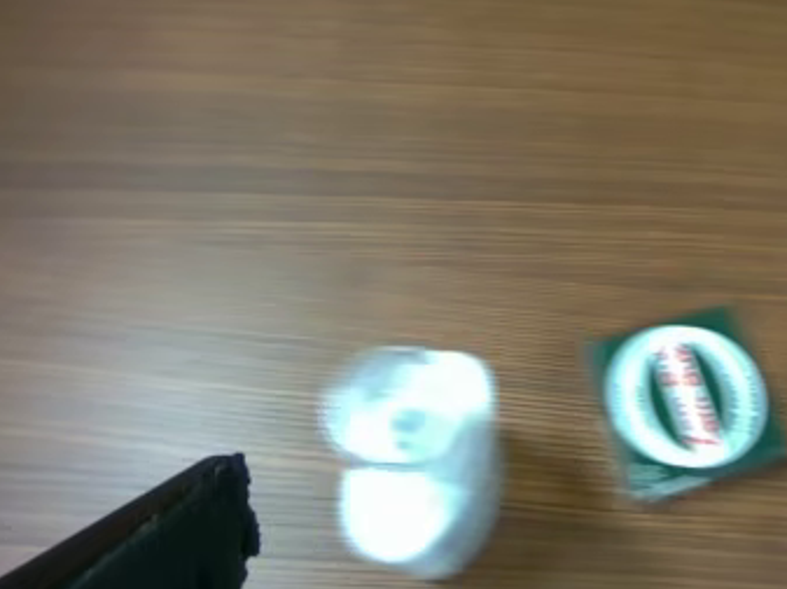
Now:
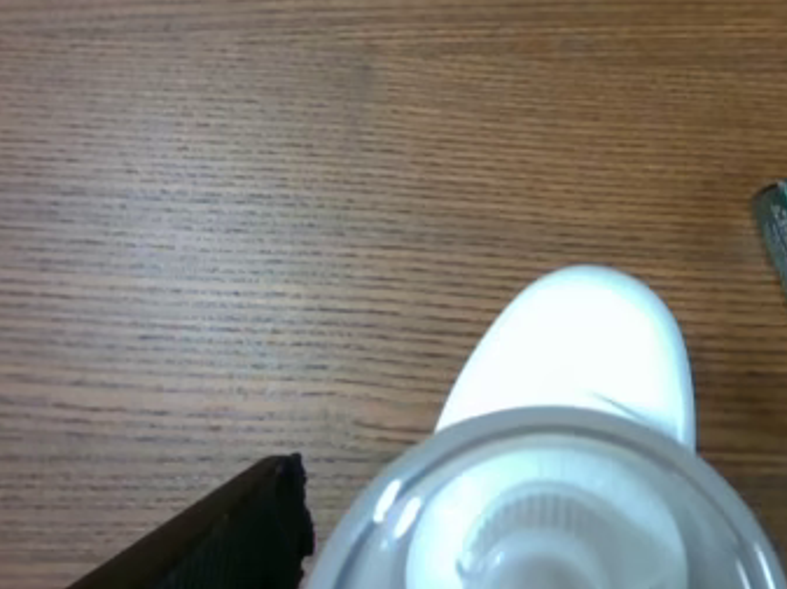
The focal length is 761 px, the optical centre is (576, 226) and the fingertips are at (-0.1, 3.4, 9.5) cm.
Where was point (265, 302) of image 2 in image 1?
[274, 398]
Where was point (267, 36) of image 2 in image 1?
[311, 250]
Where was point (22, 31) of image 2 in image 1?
[168, 240]
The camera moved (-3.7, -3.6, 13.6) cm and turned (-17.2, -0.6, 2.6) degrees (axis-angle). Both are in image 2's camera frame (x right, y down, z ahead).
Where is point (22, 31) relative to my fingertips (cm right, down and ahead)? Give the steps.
Match in image 1: (168, 240)
Lens distortion: small
With the camera's turn undone = (168, 240) rotated by (17.2, 0.6, -2.6) degrees = (159, 26)
Shift in x = 159 − 22 = 137 px
Pixels from centre = 159 − 576 = -417 px
Depth = (focal length × move right − pixels from centre × move ahead) ÷ shift = (761 × (-3.7) − (-417) × 13.6) ÷ 137 = (-2815.7 − (-5671.2)) ÷ 137 = 2855.5 ÷ 137 = 20.8 cm
Right of the camera ≈ -15.4 cm
Down from the camera ≈ -5.4 cm
From the fingertips = (right, down, depth) − fingertips = (-15.4, -5.4, 20.8) − (-0.1, 3.4, 9.5) = (-15.3, -8.8, 11.3) cm
Between the fingers? no
